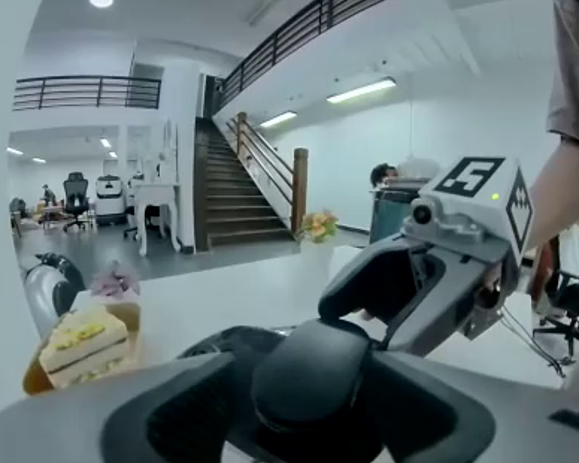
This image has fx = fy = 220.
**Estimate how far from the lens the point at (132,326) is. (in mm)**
Looks like 257 millimeters.

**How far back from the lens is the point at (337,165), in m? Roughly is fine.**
Maybe 4.07 meters.

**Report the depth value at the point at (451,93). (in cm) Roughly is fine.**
About 236 centimeters.

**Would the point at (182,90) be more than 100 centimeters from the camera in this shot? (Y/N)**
Y.

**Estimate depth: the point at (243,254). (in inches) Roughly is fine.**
It's roughly 95 inches from the lens.

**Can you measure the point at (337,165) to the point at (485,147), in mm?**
The distance is about 2452 millimeters.

